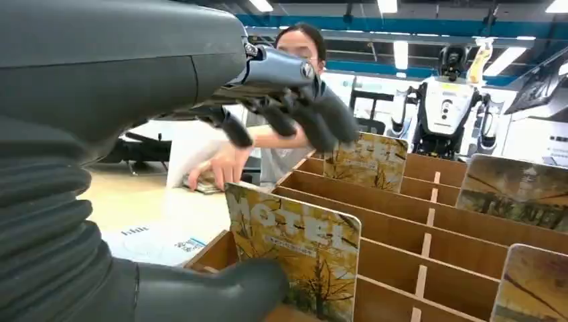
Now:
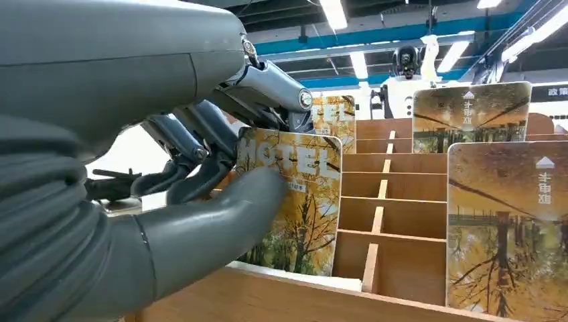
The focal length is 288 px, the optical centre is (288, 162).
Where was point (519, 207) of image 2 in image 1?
[567, 317]
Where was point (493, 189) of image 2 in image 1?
[547, 295]
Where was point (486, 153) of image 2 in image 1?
[548, 262]
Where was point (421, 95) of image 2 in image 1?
[479, 160]
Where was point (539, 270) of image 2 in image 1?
out of view
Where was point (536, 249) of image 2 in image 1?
out of view
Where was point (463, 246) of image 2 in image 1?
out of view
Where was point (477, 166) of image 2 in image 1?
[534, 270]
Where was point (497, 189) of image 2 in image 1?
[550, 296]
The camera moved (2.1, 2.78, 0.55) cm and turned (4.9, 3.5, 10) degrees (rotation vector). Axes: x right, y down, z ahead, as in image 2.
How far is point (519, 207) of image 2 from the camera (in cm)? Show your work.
Match in image 1: (567, 317)
Lens distortion: small
Without the rotation = (567, 317) rotated by (-4.9, -3.5, -10) degrees = (569, 290)
Shift in y = 290 - 207 = 83 px
Pixels from centre = 290 - 162 = 128 px
Depth = (focal length * move down - pixels from centre * move ahead) / shift = (288 * 2.78 - 128 * 0.55) / 83 = (800.64 - 70.4) / 83 = 730.24 / 83 = 8.8 cm
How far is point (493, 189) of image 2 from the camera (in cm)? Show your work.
Match in image 1: (547, 295)
Lens distortion: small
Without the rotation = (547, 295) rotated by (-4.9, -3.5, -10) degrees = (546, 272)
Shift in y = 272 - 189 = 83 px
Pixels from centre = 272 - 162 = 110 px
Depth = (focal length * move down - pixels from centre * move ahead) / shift = (288 * 2.78 - 110 * 0.55) / 83 = (800.64 - 60.5) / 83 = 740.14 / 83 = 8.9 cm
